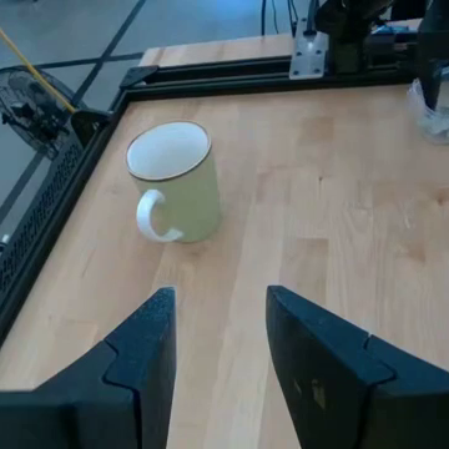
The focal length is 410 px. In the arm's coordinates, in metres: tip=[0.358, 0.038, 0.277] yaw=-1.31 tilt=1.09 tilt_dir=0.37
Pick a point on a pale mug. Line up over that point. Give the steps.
Pale mug: at (177, 175)
Going straight down, the gripper lands: below the image
Offset right in the image ~ -0.048 m
Offset up in the image ~ 0.246 m
Image right, in the arm's axes = (cos(yaw), sin(yaw)) = (cos(-1.31), sin(-1.31)) = (0.258, -0.966)
Image up, in the arm's axes = (-sin(yaw), cos(yaw)) = (0.966, 0.258)
Move = offset right * image right + offset up * image up = -0.048 * (0.258, -0.966) + 0.246 * (0.966, 0.258) = (0.225, 0.110) m
Goal = tip + move = (0.358, 0.038) + (0.225, 0.110) = (0.583, 0.148) m
Distance to move = sqrt(0.225**2 + 0.110**2) = 0.250 m
Already lined up (within 0.02 m)? 0.250 >= 0.02, so no
